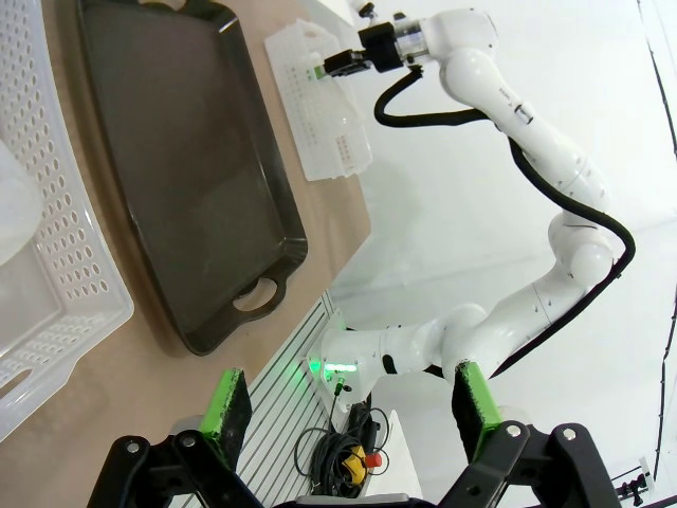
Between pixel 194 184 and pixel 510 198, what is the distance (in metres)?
1.07

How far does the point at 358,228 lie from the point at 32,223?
740 mm

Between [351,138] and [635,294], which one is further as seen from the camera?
[635,294]

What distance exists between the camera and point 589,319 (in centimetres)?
116.8

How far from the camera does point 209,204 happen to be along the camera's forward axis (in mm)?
412

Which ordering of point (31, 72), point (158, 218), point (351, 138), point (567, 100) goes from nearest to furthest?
point (31, 72)
point (158, 218)
point (351, 138)
point (567, 100)

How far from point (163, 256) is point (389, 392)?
135.1 centimetres

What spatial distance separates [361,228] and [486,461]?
2.671ft

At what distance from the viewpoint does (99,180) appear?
0.918 feet

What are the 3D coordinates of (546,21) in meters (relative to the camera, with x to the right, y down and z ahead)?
(0.641, -0.729, 0.897)

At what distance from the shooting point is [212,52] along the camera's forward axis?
0.45 m

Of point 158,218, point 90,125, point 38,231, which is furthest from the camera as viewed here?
point 158,218

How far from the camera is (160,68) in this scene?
356mm

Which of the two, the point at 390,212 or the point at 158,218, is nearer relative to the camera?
the point at 158,218

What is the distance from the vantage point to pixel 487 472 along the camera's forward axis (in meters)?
0.08

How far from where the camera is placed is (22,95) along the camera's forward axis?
16.7cm

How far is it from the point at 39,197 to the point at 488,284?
1362mm

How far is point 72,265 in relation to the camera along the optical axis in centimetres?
21.1

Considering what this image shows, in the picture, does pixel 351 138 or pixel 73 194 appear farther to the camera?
pixel 351 138

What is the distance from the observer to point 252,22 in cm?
56.4

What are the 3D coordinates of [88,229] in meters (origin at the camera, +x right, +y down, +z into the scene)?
(-0.149, -0.018, 0.196)

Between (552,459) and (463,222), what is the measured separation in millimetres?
1241

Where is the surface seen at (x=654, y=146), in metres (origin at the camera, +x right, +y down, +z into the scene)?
(1.040, -0.369, 0.914)
